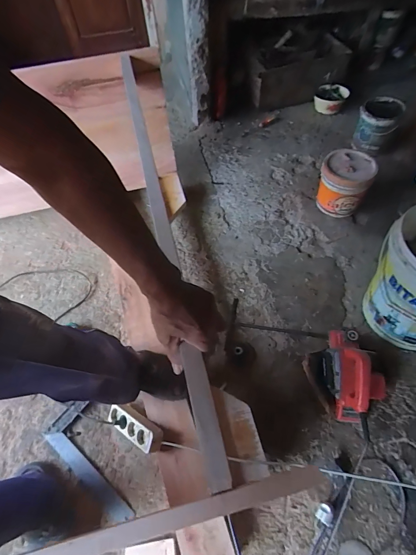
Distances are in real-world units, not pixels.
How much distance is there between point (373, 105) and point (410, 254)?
1018 mm

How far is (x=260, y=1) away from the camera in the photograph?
1.52 m

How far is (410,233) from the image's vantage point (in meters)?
0.95

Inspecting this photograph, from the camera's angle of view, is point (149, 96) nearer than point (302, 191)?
Yes

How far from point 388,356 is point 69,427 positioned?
3.273 ft

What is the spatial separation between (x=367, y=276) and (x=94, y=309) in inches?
38.94

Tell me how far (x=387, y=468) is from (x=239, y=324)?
55.5 centimetres

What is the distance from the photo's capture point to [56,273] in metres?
1.26

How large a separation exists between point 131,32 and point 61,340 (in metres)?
2.28

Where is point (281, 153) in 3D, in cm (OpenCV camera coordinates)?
(36.7, -61.4, 160.3)

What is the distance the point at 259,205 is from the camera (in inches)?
55.72

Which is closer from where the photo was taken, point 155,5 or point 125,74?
point 125,74

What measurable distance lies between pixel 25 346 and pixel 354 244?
1.17m

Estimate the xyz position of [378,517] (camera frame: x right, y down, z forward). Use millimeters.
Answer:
(417, 586, 790)

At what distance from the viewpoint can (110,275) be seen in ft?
4.09

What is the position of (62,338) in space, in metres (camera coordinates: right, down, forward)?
(-0.218, 0.091, 0.484)

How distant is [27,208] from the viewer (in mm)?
1286

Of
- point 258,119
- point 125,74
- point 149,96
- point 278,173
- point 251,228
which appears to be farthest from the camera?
point 258,119

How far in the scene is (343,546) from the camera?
2.500 ft

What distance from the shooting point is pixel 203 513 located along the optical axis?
1.163ft

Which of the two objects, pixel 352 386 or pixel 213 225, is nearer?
pixel 352 386

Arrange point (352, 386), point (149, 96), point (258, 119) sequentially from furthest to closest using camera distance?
point (258, 119), point (149, 96), point (352, 386)

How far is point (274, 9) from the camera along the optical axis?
157.4 cm
